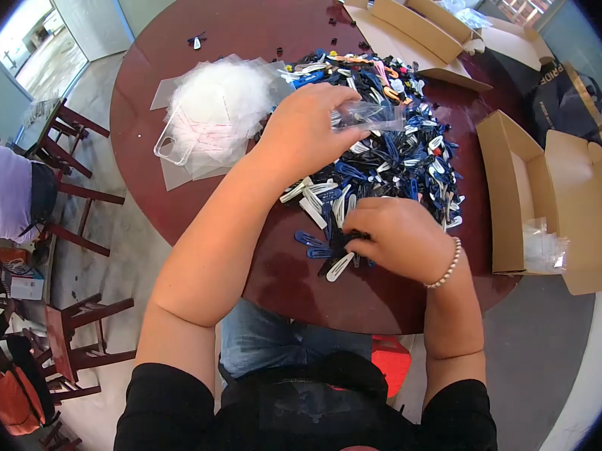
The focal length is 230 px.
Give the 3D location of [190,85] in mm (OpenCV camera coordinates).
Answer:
(-177, -227, 292)

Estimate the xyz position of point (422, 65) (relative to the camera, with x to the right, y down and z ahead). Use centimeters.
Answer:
(32.6, -42.6, 44.4)

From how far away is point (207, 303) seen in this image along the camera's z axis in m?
0.226

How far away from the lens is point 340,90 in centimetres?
20.4

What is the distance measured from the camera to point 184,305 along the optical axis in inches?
8.40

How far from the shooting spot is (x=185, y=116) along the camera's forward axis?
0.966ft

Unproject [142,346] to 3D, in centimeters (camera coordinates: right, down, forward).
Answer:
(-17.2, 13.3, 18.3)

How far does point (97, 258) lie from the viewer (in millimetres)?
958

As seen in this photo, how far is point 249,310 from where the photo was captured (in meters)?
0.491

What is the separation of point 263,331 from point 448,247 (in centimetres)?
42.2

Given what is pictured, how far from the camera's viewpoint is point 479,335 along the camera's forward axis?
21.6 cm

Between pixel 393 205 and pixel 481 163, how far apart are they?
0.353 m

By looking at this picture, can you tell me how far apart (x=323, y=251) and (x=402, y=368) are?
0.934 meters

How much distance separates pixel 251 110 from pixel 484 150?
0.448 meters

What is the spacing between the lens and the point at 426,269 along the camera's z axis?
19.7cm

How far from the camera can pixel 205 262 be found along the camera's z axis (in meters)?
0.214
